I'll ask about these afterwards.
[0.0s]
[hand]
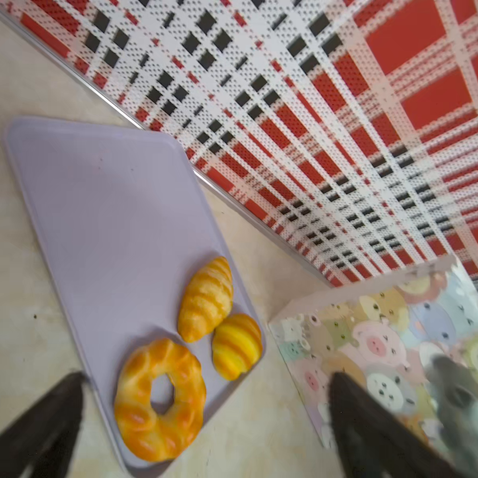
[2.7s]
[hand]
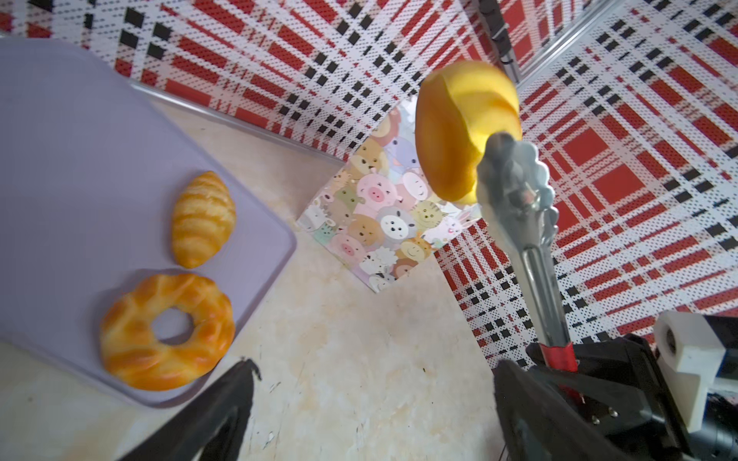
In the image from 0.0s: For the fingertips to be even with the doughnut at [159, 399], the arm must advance 125 mm.
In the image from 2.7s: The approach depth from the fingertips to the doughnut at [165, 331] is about 128 mm.
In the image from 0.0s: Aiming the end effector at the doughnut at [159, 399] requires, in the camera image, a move down.
